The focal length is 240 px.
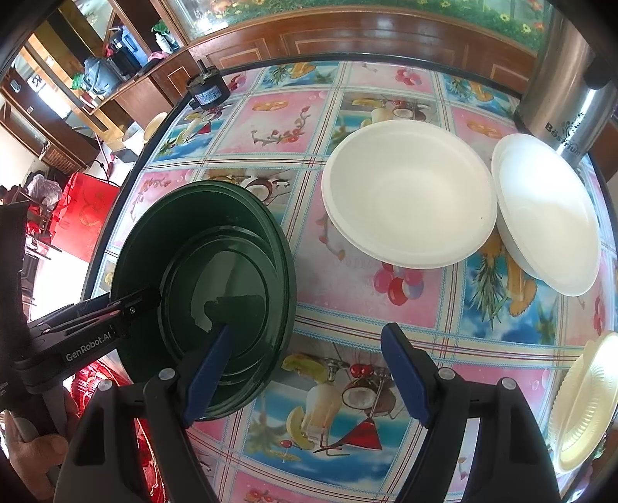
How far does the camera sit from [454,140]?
14.5 cm

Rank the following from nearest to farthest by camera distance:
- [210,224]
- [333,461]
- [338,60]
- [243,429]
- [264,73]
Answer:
1. [333,461]
2. [243,429]
3. [210,224]
4. [338,60]
5. [264,73]

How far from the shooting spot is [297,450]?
0.147m

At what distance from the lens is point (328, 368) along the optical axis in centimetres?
16.5

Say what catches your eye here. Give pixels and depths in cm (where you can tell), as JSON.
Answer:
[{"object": "round table", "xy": [455, 317], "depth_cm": 15.4}, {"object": "cream ribbed plate", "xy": [583, 406]}]

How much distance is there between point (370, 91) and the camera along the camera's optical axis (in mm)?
247

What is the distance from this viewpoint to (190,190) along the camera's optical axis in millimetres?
165

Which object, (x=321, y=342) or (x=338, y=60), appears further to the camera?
(x=338, y=60)

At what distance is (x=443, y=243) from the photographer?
0.167 metres

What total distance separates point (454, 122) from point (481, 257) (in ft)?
0.569

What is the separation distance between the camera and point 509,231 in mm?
118

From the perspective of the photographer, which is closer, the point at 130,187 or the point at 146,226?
the point at 146,226

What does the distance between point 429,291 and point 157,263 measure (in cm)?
24.4

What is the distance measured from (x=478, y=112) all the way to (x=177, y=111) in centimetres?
50.6

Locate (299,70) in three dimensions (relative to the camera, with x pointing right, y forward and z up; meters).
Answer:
(-0.011, 0.292, 0.308)

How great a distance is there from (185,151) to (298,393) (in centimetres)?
33.2

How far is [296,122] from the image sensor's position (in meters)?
0.252

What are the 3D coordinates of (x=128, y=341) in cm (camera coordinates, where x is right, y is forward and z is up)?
(-15.4, 15.5, -6.9)
